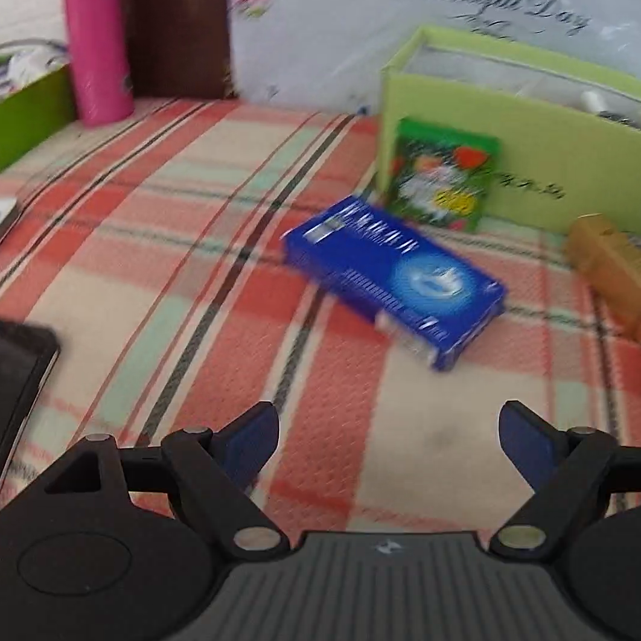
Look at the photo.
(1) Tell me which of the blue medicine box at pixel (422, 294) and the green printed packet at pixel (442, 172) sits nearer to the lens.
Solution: the blue medicine box
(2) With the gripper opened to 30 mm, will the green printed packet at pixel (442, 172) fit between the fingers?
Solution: no
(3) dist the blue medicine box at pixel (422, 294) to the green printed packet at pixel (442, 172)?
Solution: approx. 81 mm
